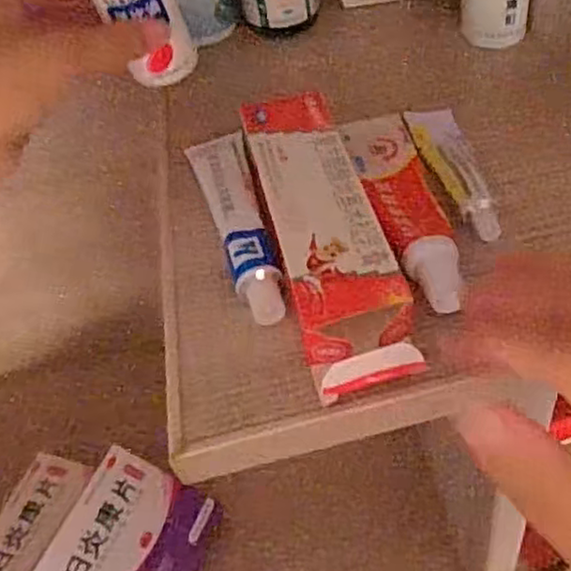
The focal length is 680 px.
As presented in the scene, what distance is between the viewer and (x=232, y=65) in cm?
41.1

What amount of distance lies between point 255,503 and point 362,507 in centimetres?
8.3

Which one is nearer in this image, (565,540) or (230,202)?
(565,540)

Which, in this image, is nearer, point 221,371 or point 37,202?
point 221,371

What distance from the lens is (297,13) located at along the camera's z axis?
0.393 metres

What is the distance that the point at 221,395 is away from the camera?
0.252 meters

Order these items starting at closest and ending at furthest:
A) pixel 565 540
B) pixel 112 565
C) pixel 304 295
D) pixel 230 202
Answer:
pixel 565 540
pixel 304 295
pixel 230 202
pixel 112 565

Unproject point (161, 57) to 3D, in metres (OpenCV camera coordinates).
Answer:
(-0.062, -0.115, 0.339)

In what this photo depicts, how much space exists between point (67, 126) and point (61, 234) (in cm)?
9.4

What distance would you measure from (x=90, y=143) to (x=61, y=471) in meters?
0.266

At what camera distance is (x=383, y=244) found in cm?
25.4

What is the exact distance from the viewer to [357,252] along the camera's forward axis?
25.3 centimetres

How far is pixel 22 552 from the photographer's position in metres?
0.542

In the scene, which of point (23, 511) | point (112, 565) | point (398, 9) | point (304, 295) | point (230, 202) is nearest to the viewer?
point (304, 295)

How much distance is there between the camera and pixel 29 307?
0.616m

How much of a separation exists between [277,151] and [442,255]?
89mm

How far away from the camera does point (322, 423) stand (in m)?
0.241

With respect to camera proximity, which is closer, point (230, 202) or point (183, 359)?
point (183, 359)

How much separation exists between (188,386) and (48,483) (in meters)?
0.357

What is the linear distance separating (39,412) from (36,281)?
4.46 inches

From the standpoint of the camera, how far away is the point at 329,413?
0.241m

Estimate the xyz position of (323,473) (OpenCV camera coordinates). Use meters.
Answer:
(0.031, 0.145, 0.555)

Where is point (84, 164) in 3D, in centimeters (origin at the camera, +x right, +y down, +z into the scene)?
(-17.3, -10.7, 60.9)
